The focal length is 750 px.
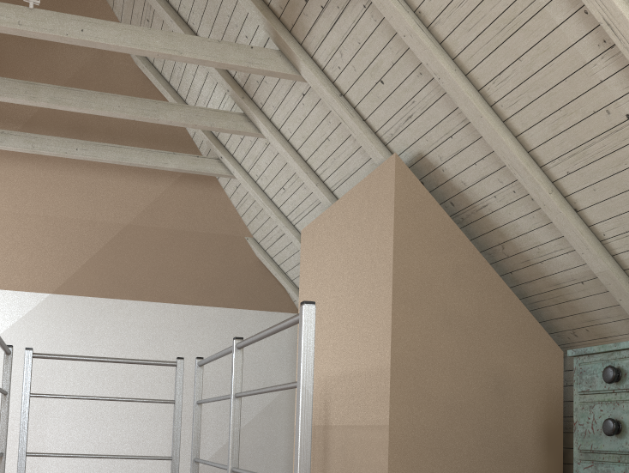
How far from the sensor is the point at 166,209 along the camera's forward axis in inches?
176

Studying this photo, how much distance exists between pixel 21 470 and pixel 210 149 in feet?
6.72

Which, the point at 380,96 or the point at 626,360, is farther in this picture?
the point at 380,96

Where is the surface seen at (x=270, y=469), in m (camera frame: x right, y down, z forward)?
(-0.28, 1.48, 4.65)

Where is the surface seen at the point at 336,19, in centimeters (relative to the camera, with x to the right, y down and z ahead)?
(7, -73, 276)

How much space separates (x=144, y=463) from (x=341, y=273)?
6.64 ft

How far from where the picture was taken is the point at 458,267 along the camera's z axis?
2857 millimetres

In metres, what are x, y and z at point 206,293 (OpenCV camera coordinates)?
(-0.68, 0.35, 4.74)

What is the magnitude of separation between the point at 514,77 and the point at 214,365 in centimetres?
294

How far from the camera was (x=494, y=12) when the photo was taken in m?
2.24

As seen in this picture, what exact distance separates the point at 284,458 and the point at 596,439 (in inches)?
119

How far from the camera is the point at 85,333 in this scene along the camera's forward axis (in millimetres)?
4494

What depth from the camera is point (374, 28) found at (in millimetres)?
2645

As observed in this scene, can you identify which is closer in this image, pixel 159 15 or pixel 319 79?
pixel 319 79

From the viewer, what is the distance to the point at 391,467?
2.59 m

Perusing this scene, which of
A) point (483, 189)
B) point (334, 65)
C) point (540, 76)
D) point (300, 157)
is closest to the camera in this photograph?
point (540, 76)

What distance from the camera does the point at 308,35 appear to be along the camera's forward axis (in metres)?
2.94

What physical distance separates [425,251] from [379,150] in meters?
0.45

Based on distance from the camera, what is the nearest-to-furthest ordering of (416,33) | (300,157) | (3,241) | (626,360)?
1. (626,360)
2. (416,33)
3. (300,157)
4. (3,241)

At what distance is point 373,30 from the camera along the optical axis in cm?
265

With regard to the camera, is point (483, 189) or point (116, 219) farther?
point (116, 219)

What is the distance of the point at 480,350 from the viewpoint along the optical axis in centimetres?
281

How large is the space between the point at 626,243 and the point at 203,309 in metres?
2.91
